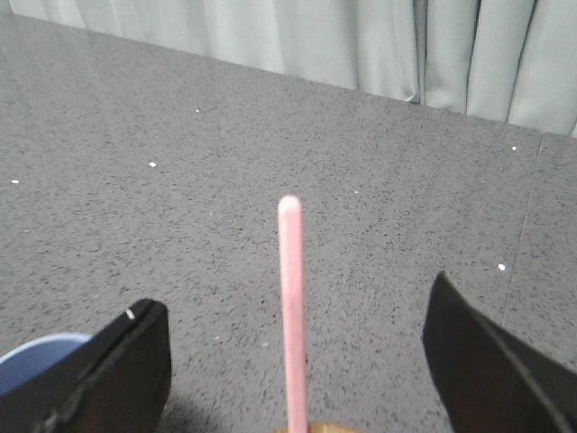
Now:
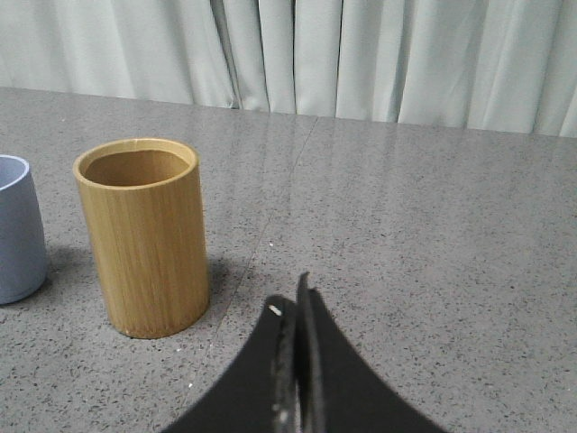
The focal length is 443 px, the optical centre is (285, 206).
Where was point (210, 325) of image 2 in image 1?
out of view
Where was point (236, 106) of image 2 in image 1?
[416, 101]
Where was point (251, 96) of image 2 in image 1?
[441, 89]
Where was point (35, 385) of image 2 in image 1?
out of view
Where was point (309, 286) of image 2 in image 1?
out of view
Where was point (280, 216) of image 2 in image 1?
hidden
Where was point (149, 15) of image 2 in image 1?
out of view
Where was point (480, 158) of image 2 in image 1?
out of view
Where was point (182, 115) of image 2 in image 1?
[342, 111]
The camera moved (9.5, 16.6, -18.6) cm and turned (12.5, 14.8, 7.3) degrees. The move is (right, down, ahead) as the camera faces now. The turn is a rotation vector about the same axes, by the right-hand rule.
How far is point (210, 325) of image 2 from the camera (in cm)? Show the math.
Match in image 1: out of view, so can't triangulate
Depth ≈ 34.9 cm
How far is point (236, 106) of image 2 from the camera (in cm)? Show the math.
Match in image 1: (416, 101)
Lens distortion: small
With the camera's turn undone = (416, 101) rotated by (-12.5, -14.8, -7.3) degrees = (289, 194)
Disparity in y = 194 - 106 = 88 px
Pixels from centre = 194 - 206 = -12 px
Depth = (focal length × move down - pixels from centre × move ahead) / disparity = (443 × 16.6 - (-12) × (-18.6)) / 88 = (7353.8 - 223.2) / 88 = 7130.6 / 88 = 81.0 cm
